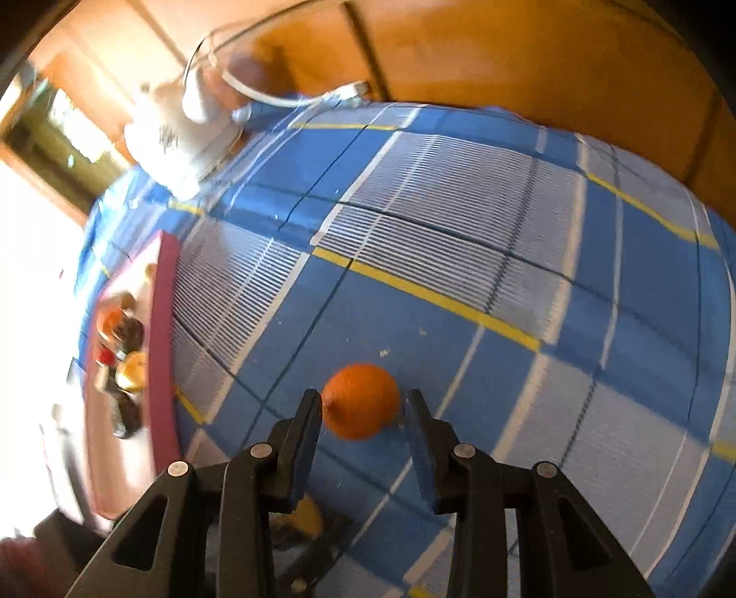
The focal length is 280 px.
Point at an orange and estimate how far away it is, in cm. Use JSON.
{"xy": [361, 399], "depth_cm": 11.6}
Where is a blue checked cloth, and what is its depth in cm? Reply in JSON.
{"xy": [527, 275], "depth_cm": 14.7}
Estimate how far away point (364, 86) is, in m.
0.262
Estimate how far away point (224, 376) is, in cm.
18.6
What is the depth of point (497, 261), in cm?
15.6
